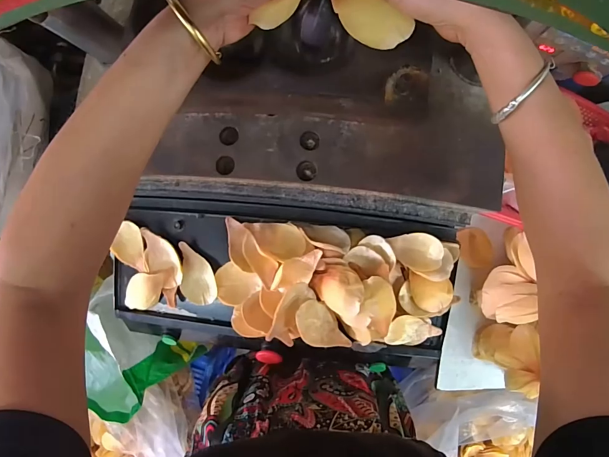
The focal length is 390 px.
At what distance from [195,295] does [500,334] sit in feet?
1.485

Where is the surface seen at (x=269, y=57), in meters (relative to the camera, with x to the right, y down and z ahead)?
(-0.030, -0.152, 0.315)

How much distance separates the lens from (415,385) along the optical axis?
0.809 meters

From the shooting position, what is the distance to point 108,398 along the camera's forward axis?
0.631 meters

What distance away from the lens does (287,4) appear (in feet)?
0.823

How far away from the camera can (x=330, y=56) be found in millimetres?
333

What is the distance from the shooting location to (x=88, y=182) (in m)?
0.203

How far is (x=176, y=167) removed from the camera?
401mm

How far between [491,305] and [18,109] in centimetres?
70.4

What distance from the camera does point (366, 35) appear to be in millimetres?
279

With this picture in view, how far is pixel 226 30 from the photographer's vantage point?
0.237 m

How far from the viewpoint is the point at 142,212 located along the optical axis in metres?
0.533

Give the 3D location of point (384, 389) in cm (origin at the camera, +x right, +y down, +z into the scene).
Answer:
(12.2, 23.9, 53.3)

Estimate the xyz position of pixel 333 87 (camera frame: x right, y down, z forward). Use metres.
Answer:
(0.023, -0.119, 0.308)

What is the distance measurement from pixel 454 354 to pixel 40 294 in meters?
0.564
